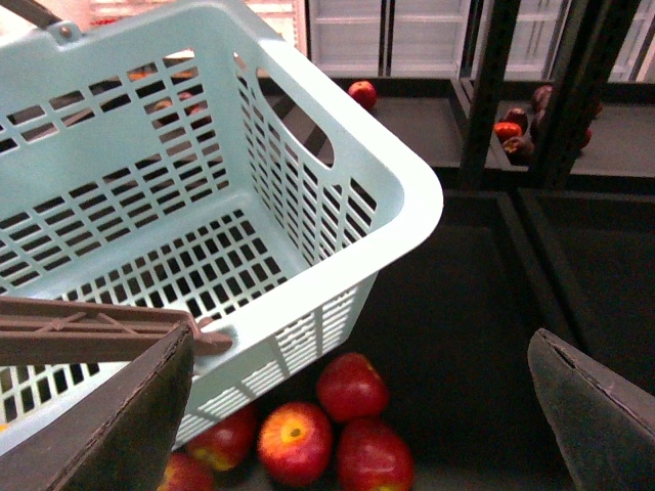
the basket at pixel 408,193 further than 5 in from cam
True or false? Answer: True
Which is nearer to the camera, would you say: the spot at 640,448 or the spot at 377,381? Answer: The spot at 640,448
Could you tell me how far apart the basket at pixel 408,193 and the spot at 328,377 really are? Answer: 10.8 in
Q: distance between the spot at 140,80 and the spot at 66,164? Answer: 3.6 in
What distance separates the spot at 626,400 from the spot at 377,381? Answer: 14.2 in
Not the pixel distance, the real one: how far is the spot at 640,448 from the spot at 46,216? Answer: 15.8 in
